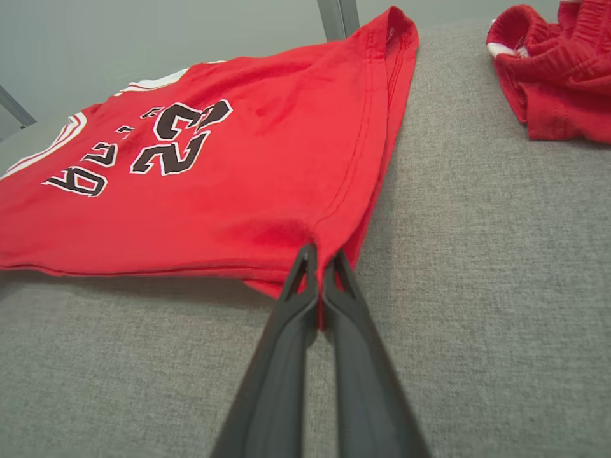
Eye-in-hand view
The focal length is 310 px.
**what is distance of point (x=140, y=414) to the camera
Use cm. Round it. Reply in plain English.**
The camera is 15cm from point (x=140, y=414).

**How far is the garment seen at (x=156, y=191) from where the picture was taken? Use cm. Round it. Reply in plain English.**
Its depth is about 22cm.

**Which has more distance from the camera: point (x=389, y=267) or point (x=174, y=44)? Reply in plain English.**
Point (x=174, y=44) is deeper.

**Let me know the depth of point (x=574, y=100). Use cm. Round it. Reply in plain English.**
15cm or so.

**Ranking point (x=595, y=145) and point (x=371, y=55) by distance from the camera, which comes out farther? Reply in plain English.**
Point (x=371, y=55) is farther.

